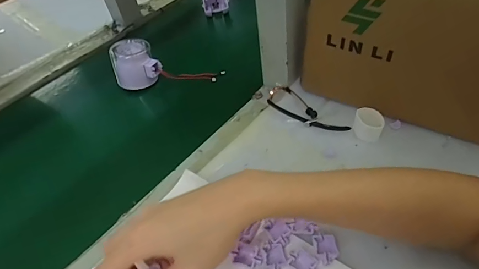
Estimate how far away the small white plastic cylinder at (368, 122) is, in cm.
36.9
